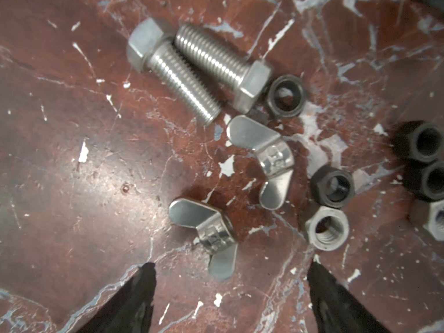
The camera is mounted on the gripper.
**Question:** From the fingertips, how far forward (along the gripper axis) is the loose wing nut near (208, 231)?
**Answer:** 1.7 centimetres

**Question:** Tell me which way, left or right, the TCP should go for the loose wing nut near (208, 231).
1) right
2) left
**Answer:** 2

